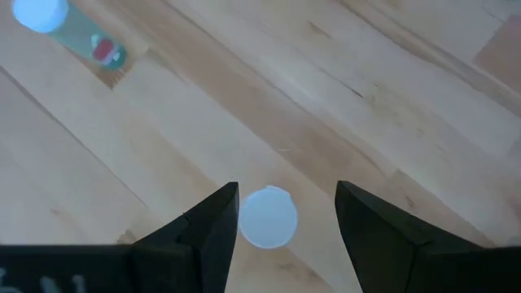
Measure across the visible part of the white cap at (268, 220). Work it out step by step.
Physical span: about 2.7 cm
Edge pixels: (255, 192), (280, 245)
Span in the image = sqrt((280 - 255)^2 + (245 - 192)^2) = 59 px
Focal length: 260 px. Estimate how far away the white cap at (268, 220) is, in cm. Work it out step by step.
Depth = focal length * physical span / span in the image = 260 * 2.7 / 59 = 11.9 cm
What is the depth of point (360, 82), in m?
0.18
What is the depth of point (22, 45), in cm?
20.9
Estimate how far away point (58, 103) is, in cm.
20.2
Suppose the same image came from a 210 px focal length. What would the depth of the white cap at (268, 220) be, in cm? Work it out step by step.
Depth = focal length * physical span / span in the image = 210 * 2.7 / 59 = 9.6 cm
